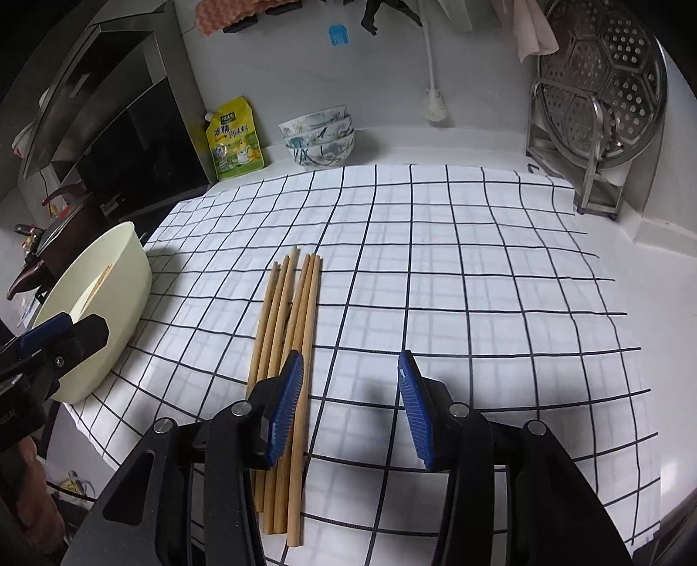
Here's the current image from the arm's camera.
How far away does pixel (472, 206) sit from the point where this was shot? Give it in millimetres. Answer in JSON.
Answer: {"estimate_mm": 278}
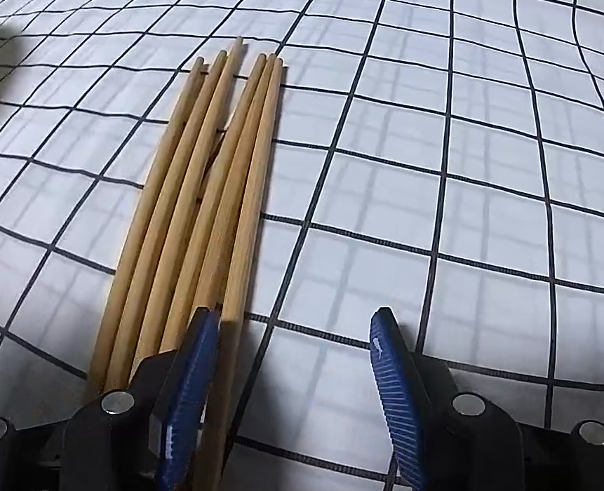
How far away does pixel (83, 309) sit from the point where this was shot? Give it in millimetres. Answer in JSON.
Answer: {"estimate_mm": 138}
